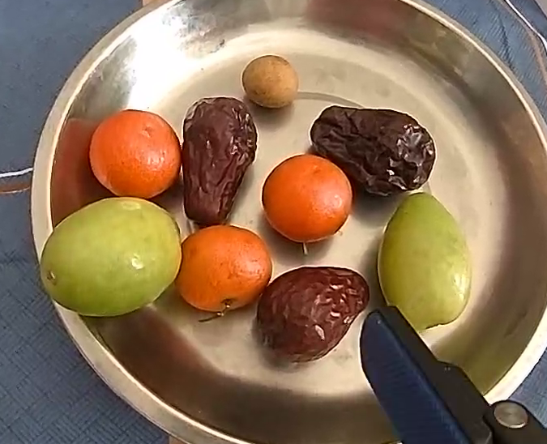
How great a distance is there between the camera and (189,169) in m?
0.20

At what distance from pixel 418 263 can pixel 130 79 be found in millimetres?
154

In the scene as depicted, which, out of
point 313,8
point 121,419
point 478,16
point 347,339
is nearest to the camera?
point 121,419

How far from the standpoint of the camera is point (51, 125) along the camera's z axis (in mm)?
191

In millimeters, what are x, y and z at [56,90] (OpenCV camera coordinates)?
(-112, -68, 234)

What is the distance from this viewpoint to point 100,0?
25.6cm

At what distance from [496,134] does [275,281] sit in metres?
0.14

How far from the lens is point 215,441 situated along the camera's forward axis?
0.494 ft

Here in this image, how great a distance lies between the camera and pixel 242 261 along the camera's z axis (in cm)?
18.1

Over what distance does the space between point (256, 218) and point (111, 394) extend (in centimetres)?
9.7

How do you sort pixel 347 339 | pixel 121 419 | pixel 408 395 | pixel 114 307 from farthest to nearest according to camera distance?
pixel 347 339 → pixel 121 419 → pixel 114 307 → pixel 408 395

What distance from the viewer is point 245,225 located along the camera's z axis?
21.7cm

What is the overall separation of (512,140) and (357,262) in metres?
0.10

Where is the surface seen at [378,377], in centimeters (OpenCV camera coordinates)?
(2.5, 3.5, 10.7)

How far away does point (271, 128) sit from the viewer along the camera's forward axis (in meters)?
0.24

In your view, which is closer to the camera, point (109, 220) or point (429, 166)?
point (109, 220)

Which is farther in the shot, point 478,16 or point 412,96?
point 478,16

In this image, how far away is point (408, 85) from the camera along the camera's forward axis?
0.25 meters

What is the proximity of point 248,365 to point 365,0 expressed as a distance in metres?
0.19

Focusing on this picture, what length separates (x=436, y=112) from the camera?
0.815ft

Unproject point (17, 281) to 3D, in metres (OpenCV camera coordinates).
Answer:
(-0.109, 0.028, 0.194)

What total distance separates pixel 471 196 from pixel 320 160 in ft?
0.28
